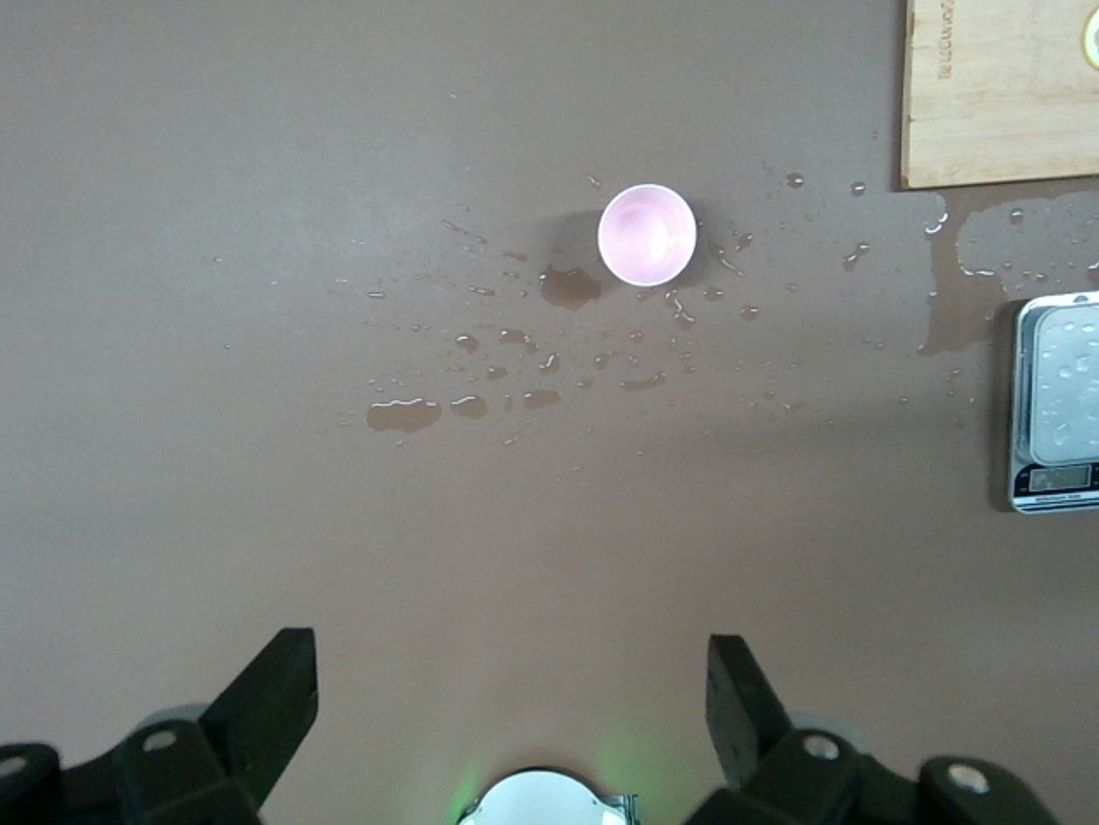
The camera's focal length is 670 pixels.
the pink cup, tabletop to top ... 46 mm
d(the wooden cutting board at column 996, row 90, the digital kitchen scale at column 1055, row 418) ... 286 mm
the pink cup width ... 82 mm
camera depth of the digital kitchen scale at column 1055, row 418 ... 586 mm
